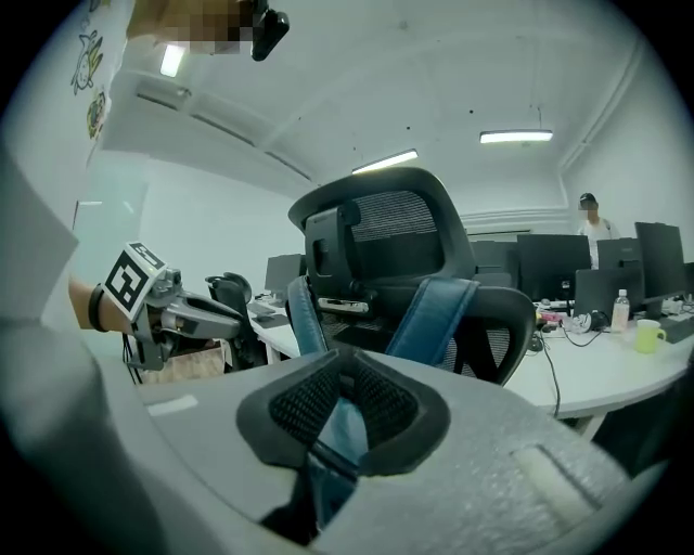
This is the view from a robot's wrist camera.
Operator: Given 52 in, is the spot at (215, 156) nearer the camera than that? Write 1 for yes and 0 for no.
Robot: 0
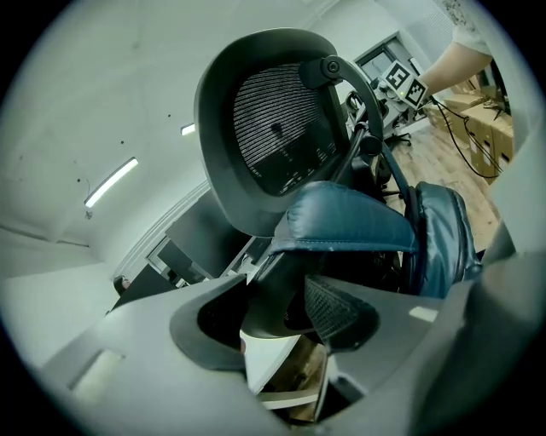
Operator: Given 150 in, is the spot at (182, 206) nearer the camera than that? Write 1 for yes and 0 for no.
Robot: 1
